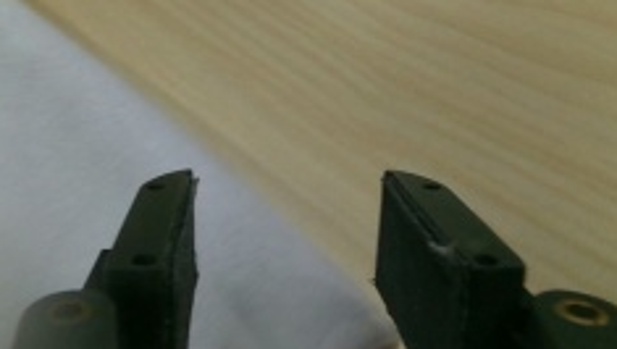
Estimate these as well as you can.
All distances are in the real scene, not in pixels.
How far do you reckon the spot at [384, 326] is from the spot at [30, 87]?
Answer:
Roughly 13.8 cm.
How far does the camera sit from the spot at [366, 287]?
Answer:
Roughly 14.2 cm.
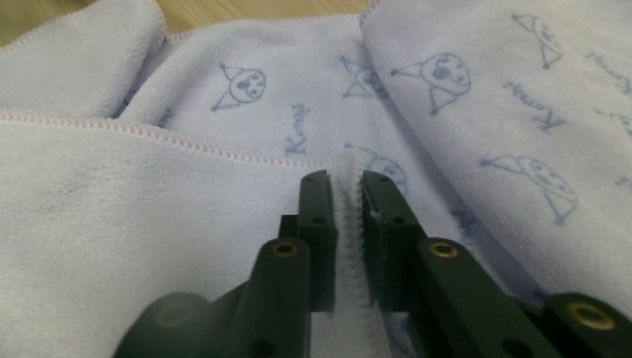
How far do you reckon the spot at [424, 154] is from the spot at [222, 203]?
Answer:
Roughly 7.0 cm.
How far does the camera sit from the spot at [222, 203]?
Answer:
Roughly 10.8 cm.
